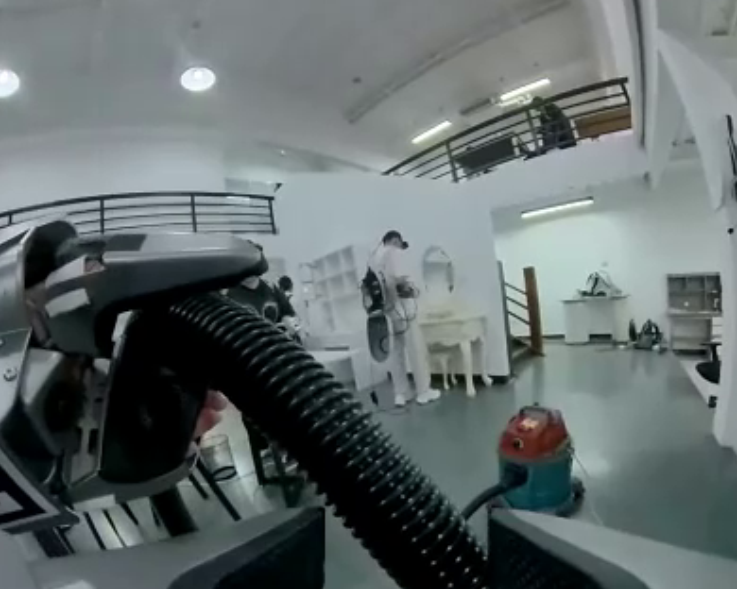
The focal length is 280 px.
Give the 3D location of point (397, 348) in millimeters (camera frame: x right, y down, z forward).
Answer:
(278, 511, 2705)

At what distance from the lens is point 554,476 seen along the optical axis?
31.97 inches

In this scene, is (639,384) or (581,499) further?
(639,384)

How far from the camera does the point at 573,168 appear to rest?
3475 millimetres

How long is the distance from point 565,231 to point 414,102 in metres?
4.968

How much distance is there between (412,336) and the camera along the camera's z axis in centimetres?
261.8

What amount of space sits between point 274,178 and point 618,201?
6.900 m

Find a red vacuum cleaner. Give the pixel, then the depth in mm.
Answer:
(533, 455), 837 mm

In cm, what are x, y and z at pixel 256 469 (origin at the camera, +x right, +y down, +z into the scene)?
(-73.2, 104.0, 151.3)

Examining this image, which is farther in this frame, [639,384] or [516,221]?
[516,221]

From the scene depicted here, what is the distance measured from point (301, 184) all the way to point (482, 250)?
3.454m

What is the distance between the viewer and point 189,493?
145.7cm

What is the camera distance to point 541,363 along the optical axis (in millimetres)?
3224

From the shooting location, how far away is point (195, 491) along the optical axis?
1.475 metres

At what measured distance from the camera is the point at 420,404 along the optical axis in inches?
100.83

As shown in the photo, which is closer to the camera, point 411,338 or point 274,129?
point 411,338

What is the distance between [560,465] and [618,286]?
469.4 centimetres

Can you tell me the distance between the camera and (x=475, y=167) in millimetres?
4759
